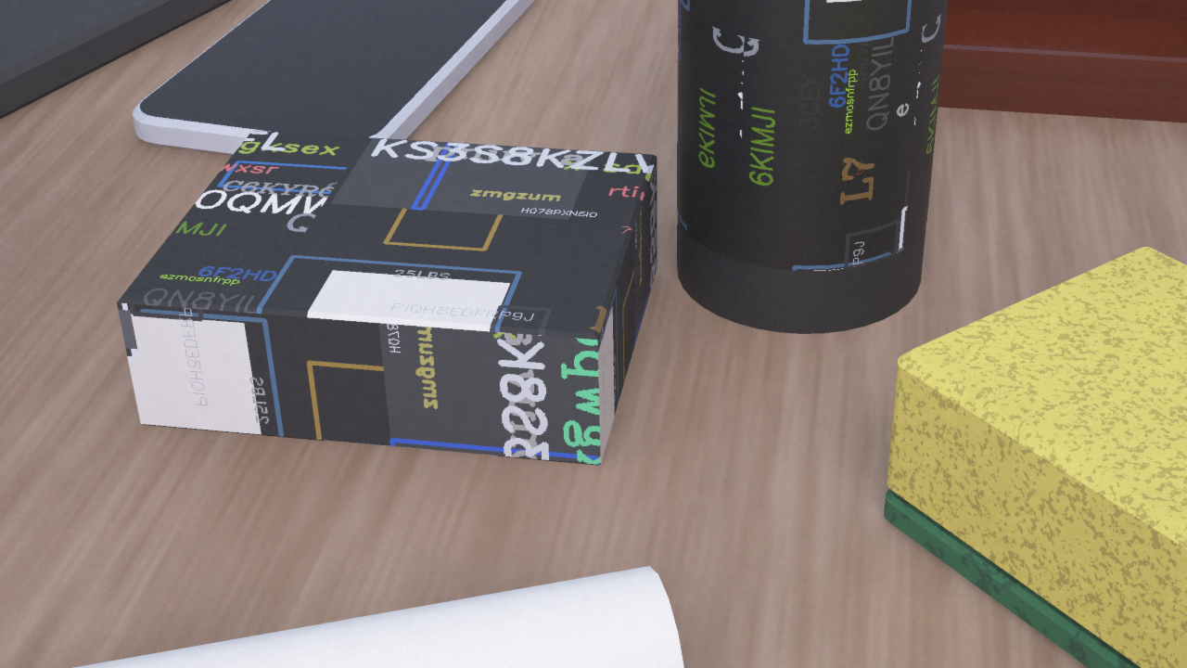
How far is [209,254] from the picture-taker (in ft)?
1.07

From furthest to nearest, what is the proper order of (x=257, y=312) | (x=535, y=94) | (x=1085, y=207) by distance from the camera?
(x=535, y=94)
(x=1085, y=207)
(x=257, y=312)

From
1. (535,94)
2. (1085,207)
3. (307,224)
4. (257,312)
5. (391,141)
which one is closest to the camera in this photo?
(257,312)

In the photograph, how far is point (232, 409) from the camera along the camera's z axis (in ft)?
1.05

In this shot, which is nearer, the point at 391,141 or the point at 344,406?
the point at 344,406

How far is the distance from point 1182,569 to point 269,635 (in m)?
0.13

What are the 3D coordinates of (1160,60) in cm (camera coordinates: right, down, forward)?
(14.1, -6.8, 42.4)

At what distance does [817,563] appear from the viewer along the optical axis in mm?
290

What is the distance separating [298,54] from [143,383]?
0.16 m

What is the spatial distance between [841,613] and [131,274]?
18.3 cm

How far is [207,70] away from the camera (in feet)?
1.48

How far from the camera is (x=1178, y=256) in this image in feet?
1.23

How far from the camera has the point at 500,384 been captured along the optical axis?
30.8 cm

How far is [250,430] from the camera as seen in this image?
1.062ft

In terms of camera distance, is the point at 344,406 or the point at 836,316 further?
the point at 836,316

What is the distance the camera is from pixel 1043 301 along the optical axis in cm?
29.3

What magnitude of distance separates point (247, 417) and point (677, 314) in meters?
0.09

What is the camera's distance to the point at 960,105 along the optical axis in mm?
440

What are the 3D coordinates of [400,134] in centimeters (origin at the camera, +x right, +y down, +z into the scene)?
(-4.8, -4.9, 42.5)

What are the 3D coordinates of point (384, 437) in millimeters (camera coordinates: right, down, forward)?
(-39, 19, 319)

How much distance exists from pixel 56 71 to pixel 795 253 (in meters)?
0.23

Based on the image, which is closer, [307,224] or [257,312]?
[257,312]
